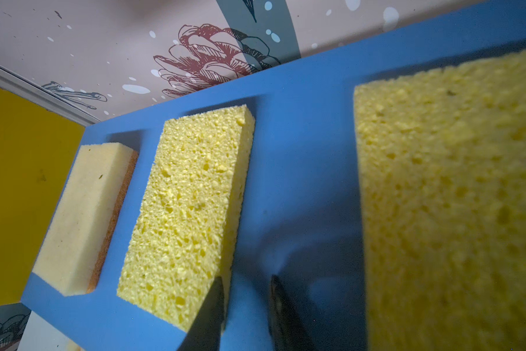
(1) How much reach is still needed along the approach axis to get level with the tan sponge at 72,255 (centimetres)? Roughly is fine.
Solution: 5
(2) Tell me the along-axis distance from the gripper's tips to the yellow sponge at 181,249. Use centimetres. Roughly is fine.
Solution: 2
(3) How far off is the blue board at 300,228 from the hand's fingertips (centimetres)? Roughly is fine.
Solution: 4
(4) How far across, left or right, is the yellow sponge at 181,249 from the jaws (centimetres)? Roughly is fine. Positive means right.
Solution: -4
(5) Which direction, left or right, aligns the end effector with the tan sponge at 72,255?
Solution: left
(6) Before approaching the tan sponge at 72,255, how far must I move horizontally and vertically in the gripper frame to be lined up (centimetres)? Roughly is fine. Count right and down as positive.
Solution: (-14, 4)
